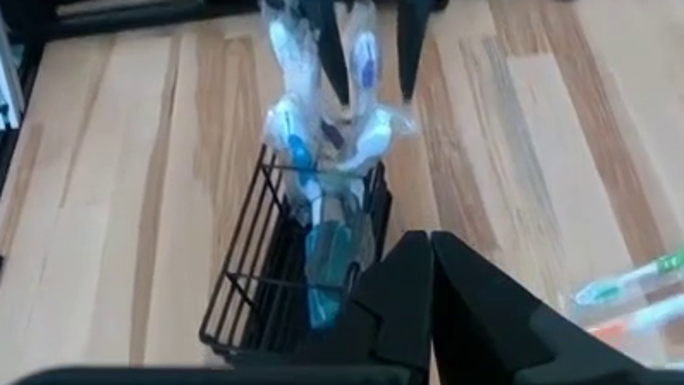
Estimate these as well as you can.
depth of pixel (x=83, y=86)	544 mm
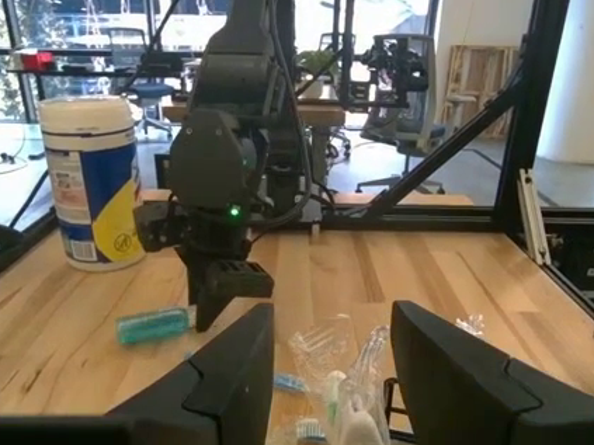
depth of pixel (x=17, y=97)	4505 mm
